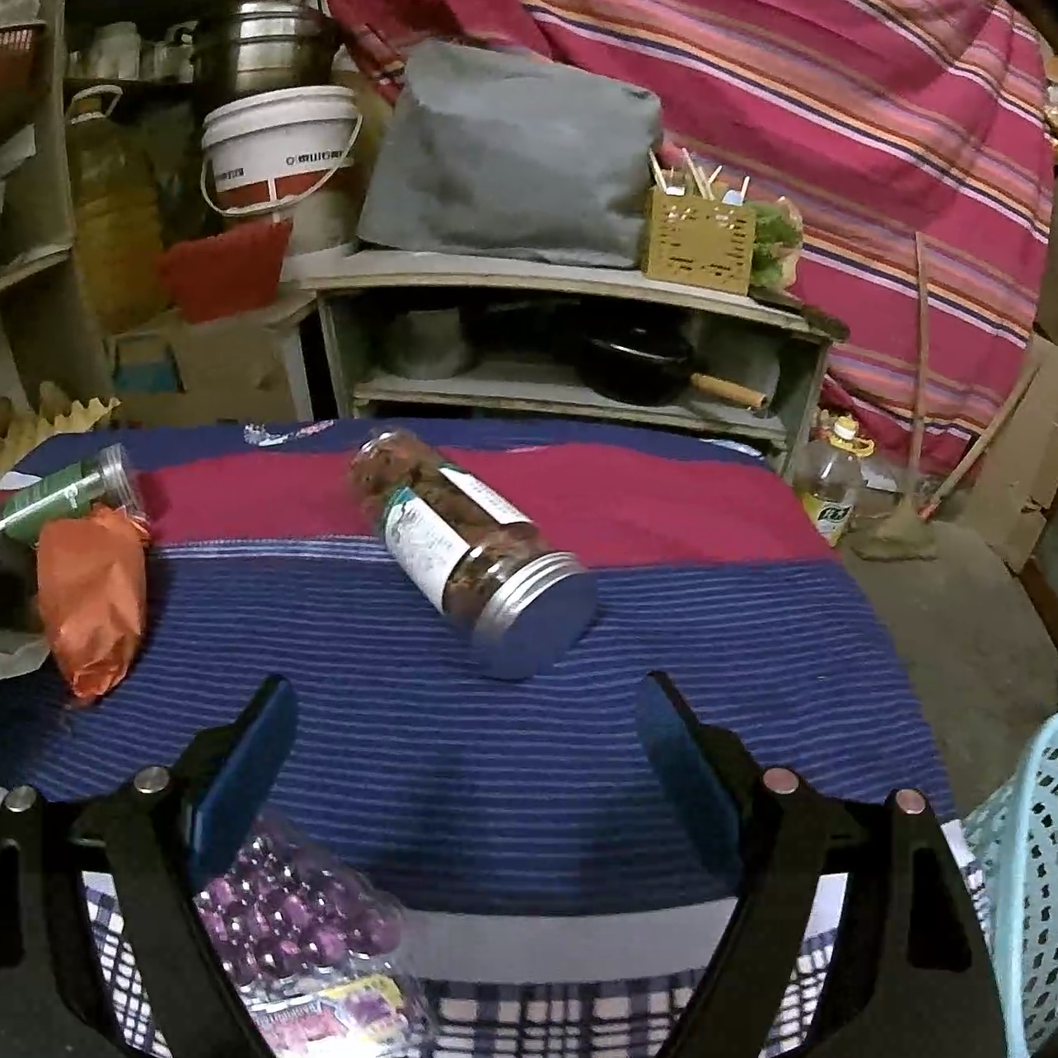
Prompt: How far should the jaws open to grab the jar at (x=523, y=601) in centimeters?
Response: Roughly 5.4 centimeters

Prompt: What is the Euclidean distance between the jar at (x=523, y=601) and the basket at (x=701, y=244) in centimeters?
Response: Roughly 62.4 centimeters

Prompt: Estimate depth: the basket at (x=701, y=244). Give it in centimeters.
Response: Roughly 54.2 centimeters

